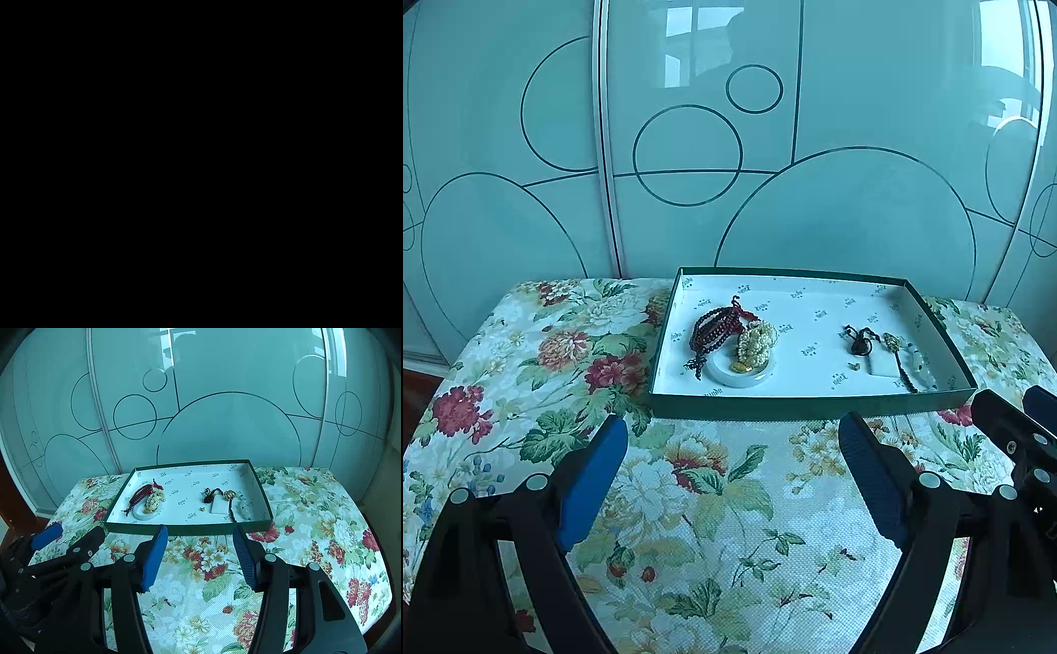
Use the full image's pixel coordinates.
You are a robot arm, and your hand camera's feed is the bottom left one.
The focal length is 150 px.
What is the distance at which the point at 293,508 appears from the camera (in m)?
0.297

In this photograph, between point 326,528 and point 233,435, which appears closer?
point 326,528

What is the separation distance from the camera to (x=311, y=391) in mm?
300

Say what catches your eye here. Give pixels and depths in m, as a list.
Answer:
- flowered cloth [313,524]: 0.257 m

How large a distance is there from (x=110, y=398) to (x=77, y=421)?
0.184m

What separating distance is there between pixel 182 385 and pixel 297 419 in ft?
1.148

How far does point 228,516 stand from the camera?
0.301 m

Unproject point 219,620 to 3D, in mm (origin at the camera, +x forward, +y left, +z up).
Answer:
(153, -26, -178)

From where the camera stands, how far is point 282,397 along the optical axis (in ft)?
1.091

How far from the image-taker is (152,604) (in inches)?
6.93

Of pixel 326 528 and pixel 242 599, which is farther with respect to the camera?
pixel 326 528

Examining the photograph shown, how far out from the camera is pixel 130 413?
387 mm

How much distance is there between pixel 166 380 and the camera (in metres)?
0.327

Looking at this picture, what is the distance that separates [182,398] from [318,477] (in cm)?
46.1

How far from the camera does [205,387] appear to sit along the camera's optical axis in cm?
34.1

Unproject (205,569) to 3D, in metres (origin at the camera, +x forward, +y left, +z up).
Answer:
(0.221, -0.008, -0.126)

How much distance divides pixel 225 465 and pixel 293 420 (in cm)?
26.1

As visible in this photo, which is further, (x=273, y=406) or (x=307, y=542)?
(x=273, y=406)
